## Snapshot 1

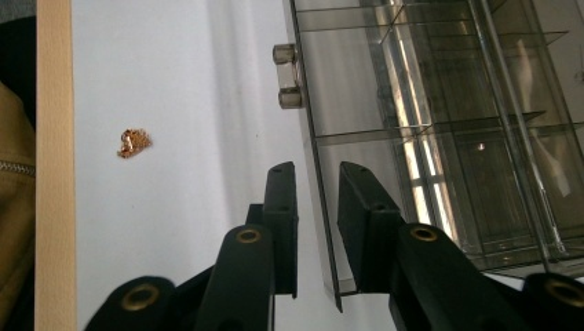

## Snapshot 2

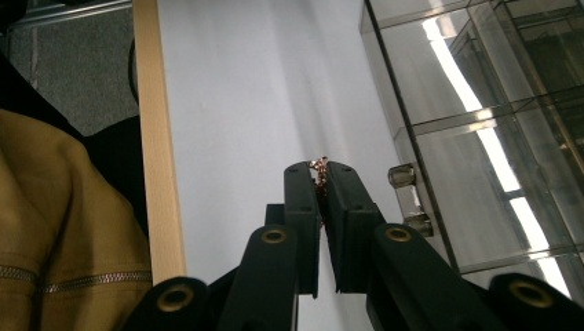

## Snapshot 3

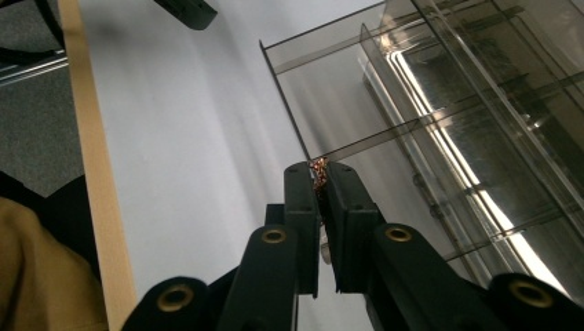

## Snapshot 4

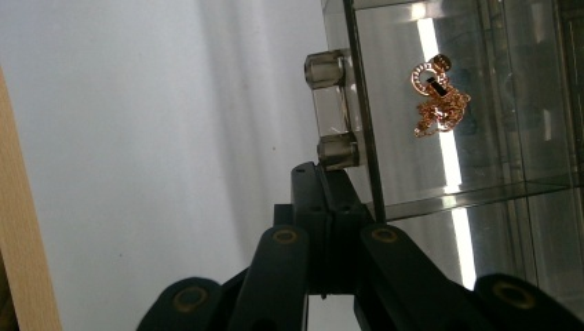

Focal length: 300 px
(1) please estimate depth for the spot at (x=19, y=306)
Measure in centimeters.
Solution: 16.2 cm
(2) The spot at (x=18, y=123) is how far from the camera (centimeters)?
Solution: 15.0 cm
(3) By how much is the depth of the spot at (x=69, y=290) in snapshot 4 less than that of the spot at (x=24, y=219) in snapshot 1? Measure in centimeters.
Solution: 7.9 cm
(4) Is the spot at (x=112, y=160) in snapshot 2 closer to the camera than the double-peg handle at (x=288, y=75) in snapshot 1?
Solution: no
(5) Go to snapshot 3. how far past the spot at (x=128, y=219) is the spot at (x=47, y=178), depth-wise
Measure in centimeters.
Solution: 69.0 cm
